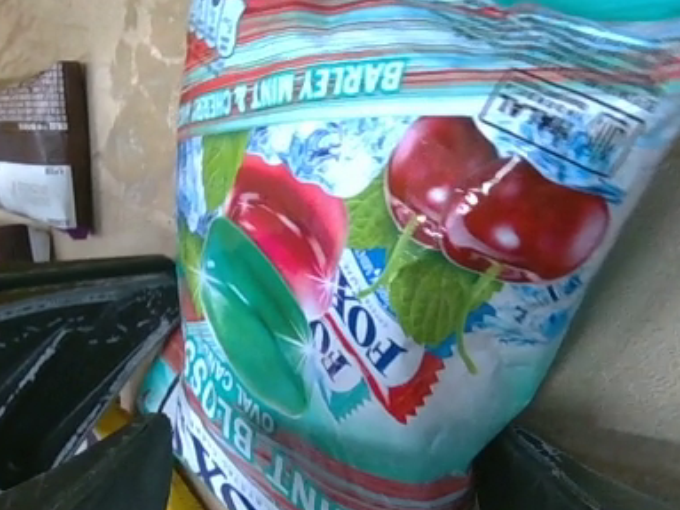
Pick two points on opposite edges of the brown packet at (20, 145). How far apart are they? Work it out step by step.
True size: about 4.9 cm
Edges: (16, 82), (26, 216)
Apparent size = sqrt((26 - 16)^2 + (216 - 82)^2) = 134 px
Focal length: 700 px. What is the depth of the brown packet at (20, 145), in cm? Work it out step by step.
Distance = focal length * true size / apparent size = 700 * 4.9 / 134 = 25.6 cm
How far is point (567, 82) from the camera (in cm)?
9.7
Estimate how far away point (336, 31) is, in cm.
12.4
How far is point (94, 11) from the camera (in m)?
0.23
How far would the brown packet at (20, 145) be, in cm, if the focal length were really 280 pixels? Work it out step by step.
Distance = focal length * true size / apparent size = 280 * 4.9 / 134 = 10.2 cm
